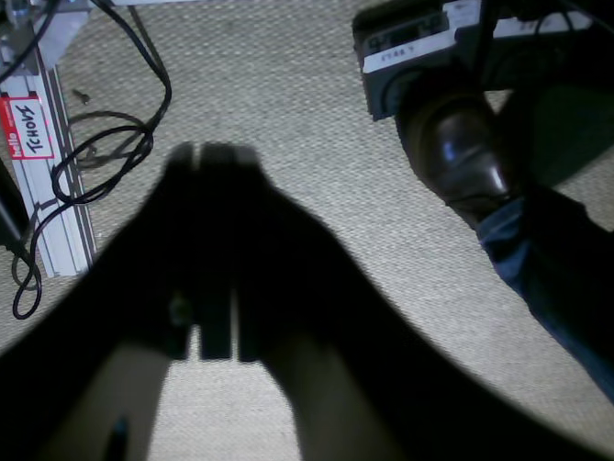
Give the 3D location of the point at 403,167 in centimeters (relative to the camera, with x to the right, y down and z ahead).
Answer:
(12.4, -8.4, 69.4)

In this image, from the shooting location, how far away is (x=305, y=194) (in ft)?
2.263

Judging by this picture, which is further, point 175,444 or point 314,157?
point 175,444

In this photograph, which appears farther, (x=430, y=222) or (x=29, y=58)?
(x=430, y=222)

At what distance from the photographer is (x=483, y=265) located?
2.740 feet

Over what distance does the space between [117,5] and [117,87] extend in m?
0.113

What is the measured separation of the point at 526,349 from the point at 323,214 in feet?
1.680

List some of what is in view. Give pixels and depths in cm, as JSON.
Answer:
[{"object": "silver aluminium rail", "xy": [39, 170], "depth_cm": 53.9}, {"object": "brown leather shoe", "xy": [453, 143], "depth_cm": 52.8}, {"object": "labelled grey box", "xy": [418, 52], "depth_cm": 55.7}]

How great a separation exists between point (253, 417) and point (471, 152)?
0.689m

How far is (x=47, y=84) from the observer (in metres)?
0.491

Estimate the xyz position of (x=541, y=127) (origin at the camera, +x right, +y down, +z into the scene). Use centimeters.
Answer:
(28.5, -12.9, 66.9)

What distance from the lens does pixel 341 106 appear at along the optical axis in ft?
2.041

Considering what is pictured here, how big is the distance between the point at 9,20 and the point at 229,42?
0.230 m

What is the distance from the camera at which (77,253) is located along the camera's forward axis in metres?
0.615

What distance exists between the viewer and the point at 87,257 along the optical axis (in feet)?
2.060

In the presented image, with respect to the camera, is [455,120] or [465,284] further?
[465,284]

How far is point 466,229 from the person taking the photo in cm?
78.4

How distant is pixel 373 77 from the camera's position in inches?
22.38
